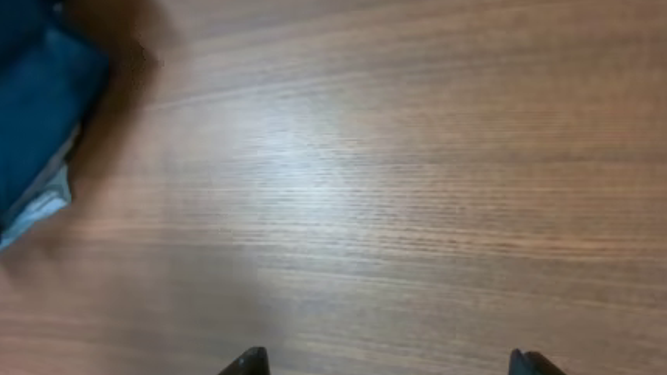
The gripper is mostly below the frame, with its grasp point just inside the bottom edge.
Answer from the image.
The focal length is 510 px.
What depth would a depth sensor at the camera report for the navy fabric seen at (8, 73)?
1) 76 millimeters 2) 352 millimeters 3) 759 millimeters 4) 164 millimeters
2) 352 millimeters
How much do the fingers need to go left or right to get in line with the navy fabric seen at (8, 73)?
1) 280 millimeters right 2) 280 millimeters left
2) 280 millimeters left
